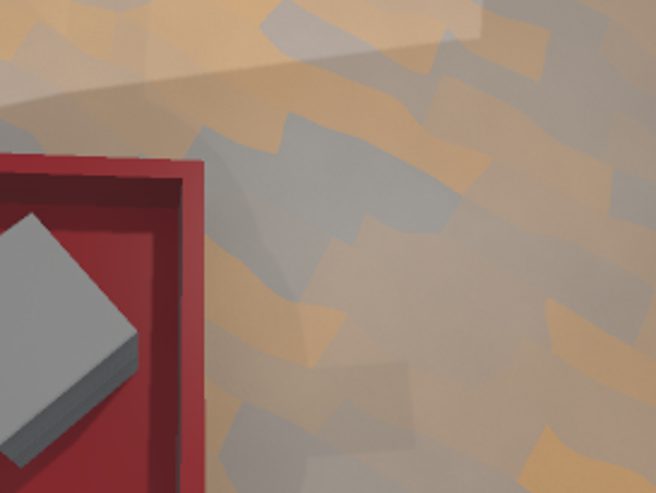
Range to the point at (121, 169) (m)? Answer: The depth is 0.183 m.
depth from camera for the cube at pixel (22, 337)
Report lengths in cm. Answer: The camera is 14.6 cm from the cube at pixel (22, 337).
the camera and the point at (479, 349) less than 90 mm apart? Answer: Nope.
